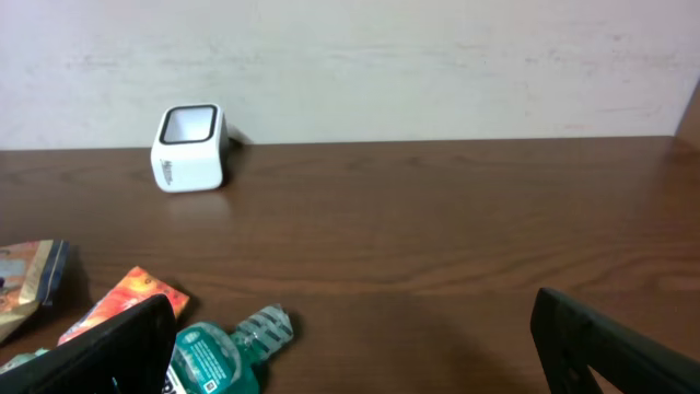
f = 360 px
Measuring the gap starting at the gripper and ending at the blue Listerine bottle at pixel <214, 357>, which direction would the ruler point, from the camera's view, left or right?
Left.
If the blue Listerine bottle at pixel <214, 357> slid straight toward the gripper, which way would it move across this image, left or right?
Right.
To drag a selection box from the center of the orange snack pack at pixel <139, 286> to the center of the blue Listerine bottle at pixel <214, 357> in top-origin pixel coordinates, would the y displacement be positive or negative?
Positive.
